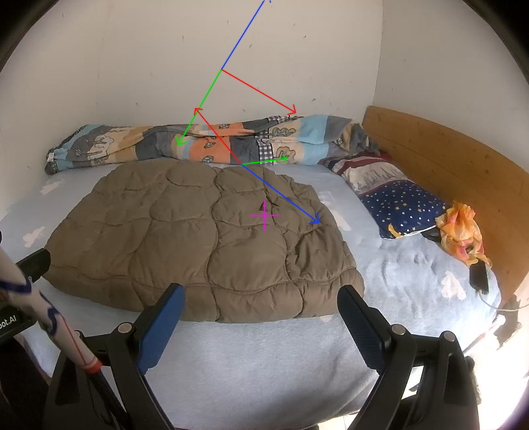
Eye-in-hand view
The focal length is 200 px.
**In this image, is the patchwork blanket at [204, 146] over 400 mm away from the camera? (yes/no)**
Yes.

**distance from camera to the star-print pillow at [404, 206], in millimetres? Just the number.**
541

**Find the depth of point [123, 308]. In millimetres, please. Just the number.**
202

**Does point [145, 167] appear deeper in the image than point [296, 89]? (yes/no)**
No.

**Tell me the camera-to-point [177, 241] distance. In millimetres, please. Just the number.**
230

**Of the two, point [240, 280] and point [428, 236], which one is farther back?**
point [428, 236]

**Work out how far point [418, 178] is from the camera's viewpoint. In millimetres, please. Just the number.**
756

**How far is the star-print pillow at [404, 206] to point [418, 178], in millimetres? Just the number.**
383

